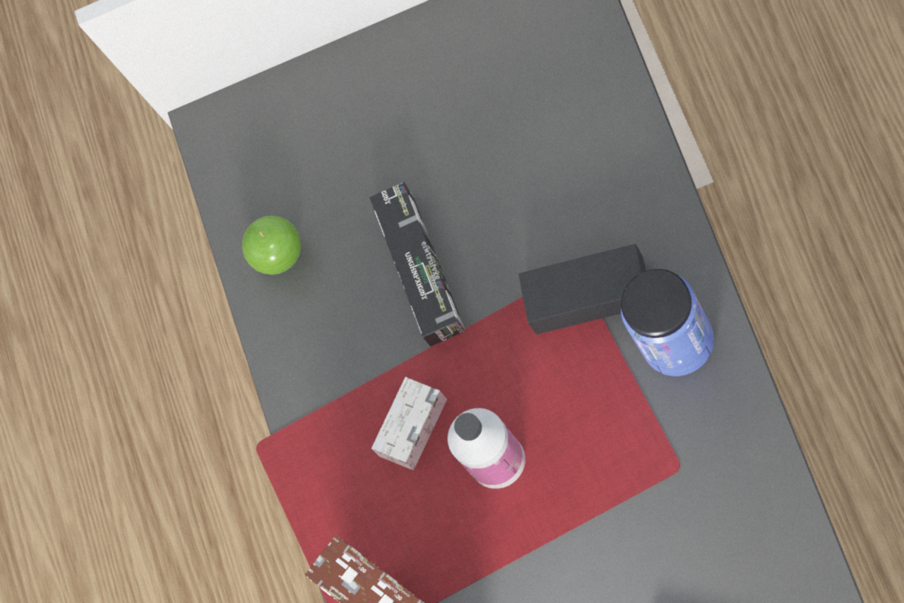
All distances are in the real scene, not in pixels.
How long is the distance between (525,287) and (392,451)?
9.94 inches

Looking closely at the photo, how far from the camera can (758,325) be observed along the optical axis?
4.199m

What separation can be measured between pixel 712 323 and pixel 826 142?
1064 millimetres

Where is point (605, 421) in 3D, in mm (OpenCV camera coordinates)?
(182, 142, 3269)

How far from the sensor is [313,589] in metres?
4.241

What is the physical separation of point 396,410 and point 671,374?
0.332 metres

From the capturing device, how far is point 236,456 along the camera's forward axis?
4.347m

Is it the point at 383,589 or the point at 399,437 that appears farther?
the point at 399,437

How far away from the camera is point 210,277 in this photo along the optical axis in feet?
14.639

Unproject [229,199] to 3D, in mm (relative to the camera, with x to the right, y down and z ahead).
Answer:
(-281, -129, 3495)

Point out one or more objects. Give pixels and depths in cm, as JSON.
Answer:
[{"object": "bottle", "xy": [486, 448], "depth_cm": 317.0}, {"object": "jar", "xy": [667, 322], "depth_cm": 313.0}]

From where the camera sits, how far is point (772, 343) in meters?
4.184

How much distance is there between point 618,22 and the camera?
343.9 centimetres

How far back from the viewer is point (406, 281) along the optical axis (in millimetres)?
3351

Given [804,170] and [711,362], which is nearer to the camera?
[711,362]

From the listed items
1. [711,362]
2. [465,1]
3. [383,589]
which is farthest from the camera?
[465,1]

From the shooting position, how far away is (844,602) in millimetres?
3127

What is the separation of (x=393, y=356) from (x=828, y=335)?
3.359 feet
